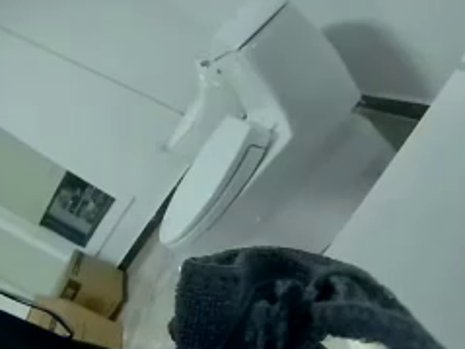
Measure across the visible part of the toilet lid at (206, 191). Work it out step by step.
Physical size ~ 36.2 cm
Edges: (174, 240), (252, 123)
Apparent size = sqrt((252 - 174)**2 + (240 - 123)**2) = 141 px
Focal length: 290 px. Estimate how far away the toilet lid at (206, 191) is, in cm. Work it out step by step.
Depth = focal length * physical size / apparent size = 290 * 36.2 / 141 = 74.5 cm
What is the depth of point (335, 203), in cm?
86.3
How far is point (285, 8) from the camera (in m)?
0.575
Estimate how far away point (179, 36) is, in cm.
189.7
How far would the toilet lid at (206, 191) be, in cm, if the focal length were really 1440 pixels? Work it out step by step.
Depth = focal length * physical size / apparent size = 1440 * 36.2 / 141 = 369.7 cm
